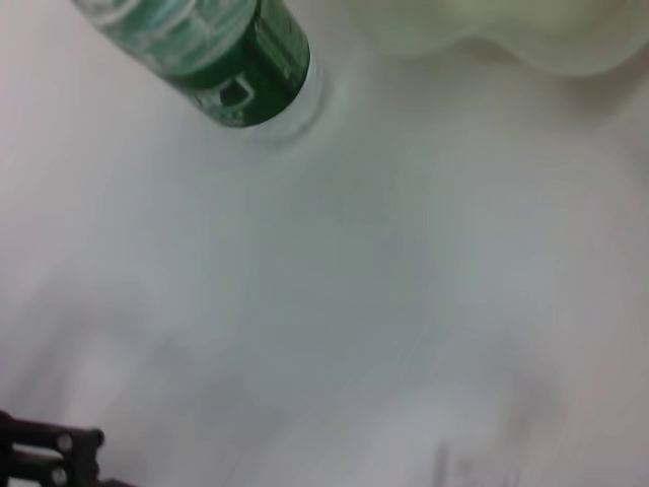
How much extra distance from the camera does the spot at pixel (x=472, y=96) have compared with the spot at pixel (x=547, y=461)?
approx. 1.5 inches
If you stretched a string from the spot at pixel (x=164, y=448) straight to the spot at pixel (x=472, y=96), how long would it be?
approx. 8.2 inches
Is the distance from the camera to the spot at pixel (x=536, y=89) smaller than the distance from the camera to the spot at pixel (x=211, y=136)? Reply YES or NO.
YES
